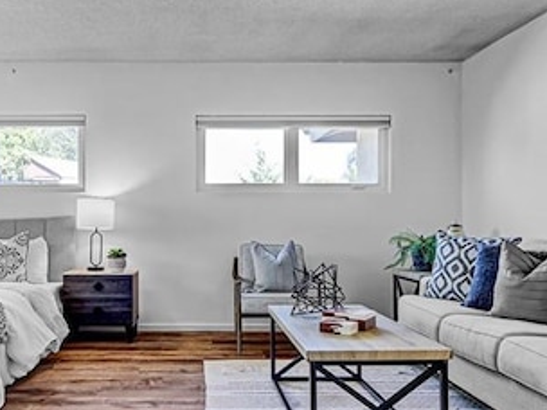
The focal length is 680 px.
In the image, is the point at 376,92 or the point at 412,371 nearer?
the point at 412,371

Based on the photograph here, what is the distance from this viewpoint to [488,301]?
13.8 feet

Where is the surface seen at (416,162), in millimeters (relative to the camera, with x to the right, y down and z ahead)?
(1273, -379, 6400)

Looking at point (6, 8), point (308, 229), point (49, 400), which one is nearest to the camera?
point (49, 400)

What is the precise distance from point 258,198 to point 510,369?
11.1 ft

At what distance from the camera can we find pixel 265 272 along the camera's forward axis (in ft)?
18.3

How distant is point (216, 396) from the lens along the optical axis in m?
3.81

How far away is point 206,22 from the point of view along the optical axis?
16.1 feet

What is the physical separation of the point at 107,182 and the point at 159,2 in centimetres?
211

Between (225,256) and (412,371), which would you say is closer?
(412,371)

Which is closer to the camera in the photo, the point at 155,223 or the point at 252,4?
the point at 252,4

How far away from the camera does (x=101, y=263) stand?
19.6 ft

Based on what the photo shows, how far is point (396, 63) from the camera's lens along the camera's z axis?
20.9ft

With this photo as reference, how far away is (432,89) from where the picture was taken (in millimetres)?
6415

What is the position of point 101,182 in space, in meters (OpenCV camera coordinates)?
(-1.55, -0.20, 6.02)

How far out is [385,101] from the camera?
250 inches

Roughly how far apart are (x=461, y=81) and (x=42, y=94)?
378 centimetres

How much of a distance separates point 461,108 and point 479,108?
1.23ft

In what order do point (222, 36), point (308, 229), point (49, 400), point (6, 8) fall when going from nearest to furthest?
point (49, 400) → point (6, 8) → point (222, 36) → point (308, 229)

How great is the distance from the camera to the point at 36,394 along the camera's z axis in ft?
12.4

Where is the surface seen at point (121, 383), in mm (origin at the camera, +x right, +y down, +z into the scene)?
(-936, 1102, 4102)

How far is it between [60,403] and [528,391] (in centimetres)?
233

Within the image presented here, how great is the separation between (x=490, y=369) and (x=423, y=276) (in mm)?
1764
